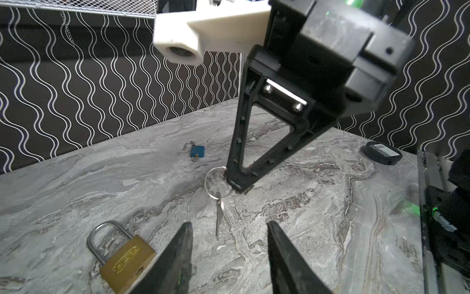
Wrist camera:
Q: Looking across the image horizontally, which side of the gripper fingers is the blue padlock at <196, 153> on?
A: Left
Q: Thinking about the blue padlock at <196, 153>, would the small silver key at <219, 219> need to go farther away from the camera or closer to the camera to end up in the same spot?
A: Farther
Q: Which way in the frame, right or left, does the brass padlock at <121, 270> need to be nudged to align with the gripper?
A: Right
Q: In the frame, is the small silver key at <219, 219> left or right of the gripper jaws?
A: Left
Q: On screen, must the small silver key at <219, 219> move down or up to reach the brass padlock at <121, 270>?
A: Down
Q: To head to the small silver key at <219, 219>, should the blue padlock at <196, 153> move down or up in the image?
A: Down
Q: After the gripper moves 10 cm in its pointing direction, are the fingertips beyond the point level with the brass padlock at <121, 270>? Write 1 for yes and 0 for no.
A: 1
